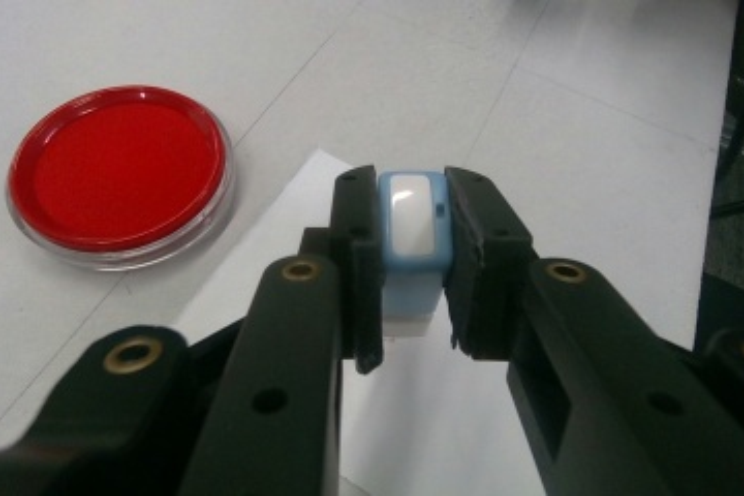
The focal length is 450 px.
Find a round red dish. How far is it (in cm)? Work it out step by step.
Location: (118, 170)
Edge pixels: (11, 169), (224, 169)
Size in pixels = 224 − 11 = 213 px
Physical size ≈ 7.5 cm
Depth = focal length × physical size ÷ size in pixels = 450 × 7.5 ÷ 213 = 15.8 cm
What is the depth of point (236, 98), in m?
0.209
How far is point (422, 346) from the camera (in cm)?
15.9
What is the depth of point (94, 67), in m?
0.212
